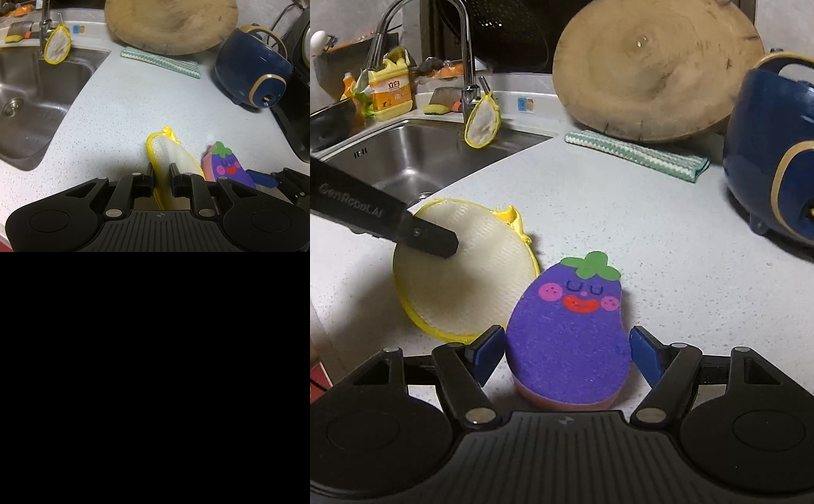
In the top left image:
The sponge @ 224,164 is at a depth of 0.200 meters.
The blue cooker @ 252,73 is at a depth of 0.305 meters.
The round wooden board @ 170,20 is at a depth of 0.381 meters.
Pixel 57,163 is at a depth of 0.179 meters.
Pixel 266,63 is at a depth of 0.276 meters.
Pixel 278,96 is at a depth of 0.317 meters.
